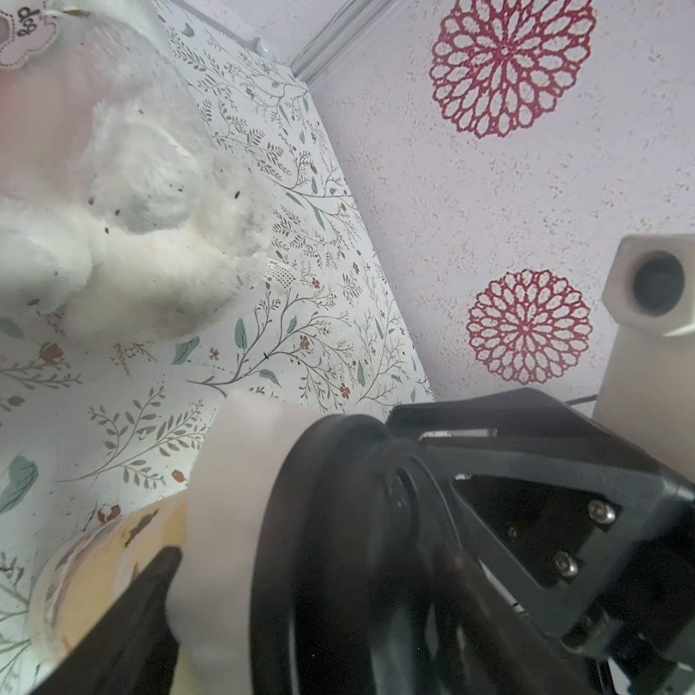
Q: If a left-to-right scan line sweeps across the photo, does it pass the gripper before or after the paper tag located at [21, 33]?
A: After
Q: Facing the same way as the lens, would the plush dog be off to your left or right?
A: Left
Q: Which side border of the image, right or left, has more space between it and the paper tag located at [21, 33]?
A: Right
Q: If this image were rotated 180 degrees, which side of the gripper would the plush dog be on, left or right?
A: Right
